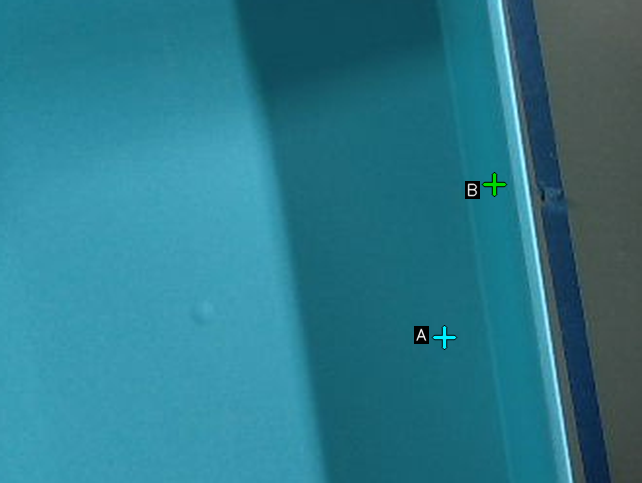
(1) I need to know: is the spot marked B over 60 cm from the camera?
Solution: No.
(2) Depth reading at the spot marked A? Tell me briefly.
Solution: Depth: 36.0 cm.
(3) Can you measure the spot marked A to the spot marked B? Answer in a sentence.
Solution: The distance is about 9.0 cm.
